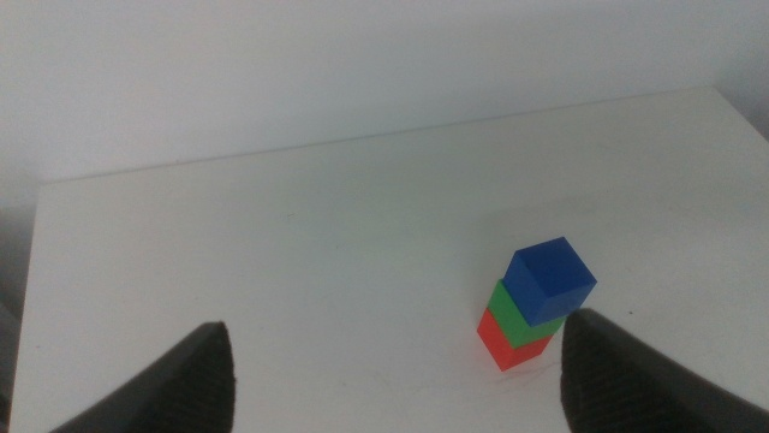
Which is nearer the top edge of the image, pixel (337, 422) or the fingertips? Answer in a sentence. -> The fingertips are nearer the top of the image than pixel (337, 422).
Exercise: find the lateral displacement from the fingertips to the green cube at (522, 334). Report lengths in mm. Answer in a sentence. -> The lateral shift required before the jaws line up with the green cube at (522, 334) is 119 mm right.
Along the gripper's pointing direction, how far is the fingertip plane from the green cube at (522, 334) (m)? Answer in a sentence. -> The fingertips would draw level with the green cube at (522, 334) after a forward move of 0.314 m.
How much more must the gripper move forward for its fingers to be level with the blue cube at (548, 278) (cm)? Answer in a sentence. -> Looking down the gripper's axis, the fingertips are behind the blue cube at (548, 278) by 29.4 cm.
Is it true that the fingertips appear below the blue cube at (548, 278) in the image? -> Yes.
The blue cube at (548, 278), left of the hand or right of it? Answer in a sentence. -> Aligning the TCP with the blue cube at (548, 278) requires a shift to the right.
